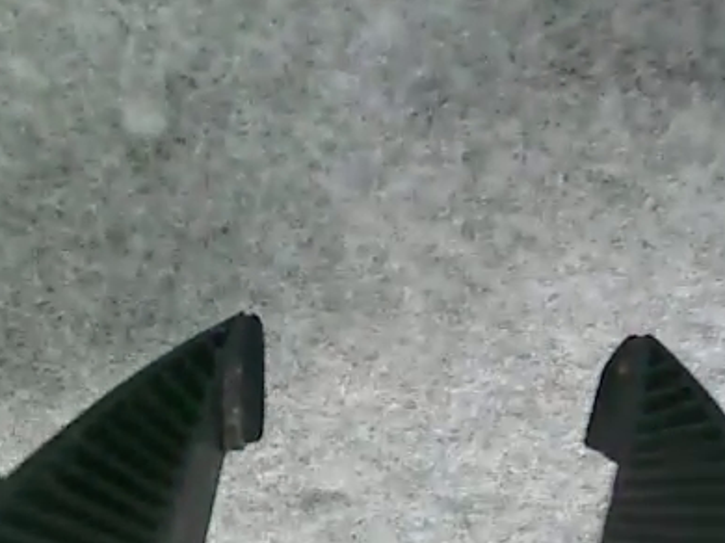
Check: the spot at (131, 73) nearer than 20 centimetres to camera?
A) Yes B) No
A)
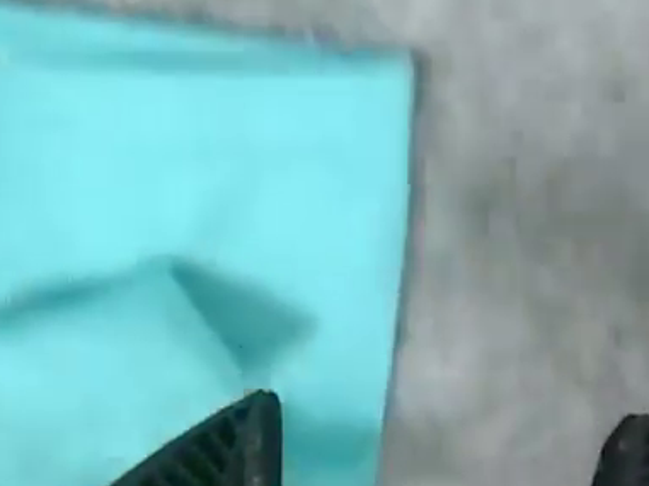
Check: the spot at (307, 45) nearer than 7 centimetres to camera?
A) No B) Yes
A)
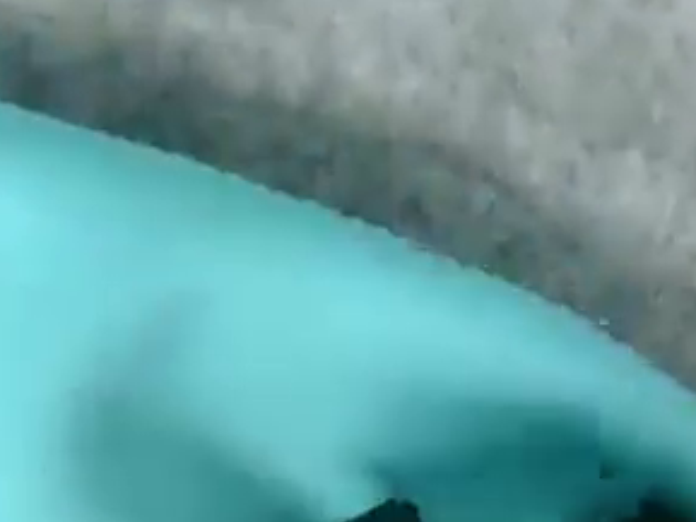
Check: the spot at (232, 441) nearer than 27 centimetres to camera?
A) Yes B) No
A)
